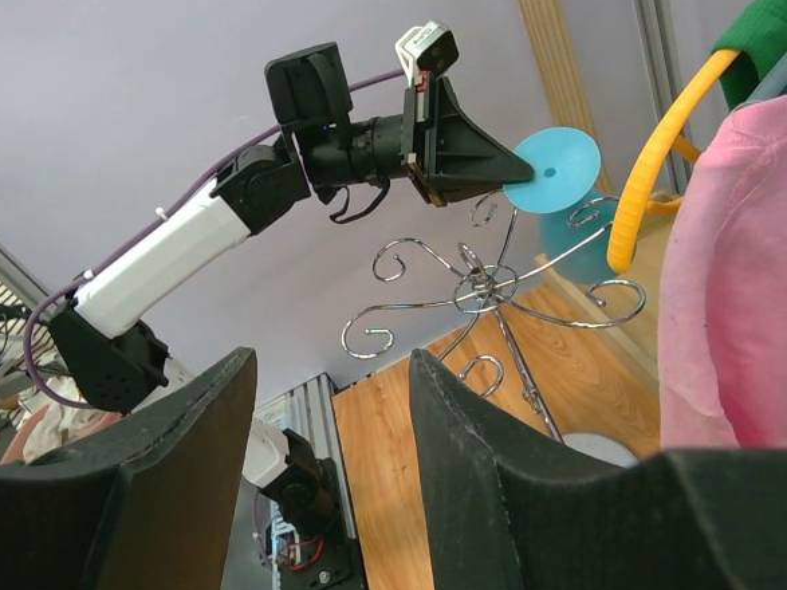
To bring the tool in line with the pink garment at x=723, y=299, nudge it right.
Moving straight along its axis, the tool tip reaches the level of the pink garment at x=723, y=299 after 0.089 meters.
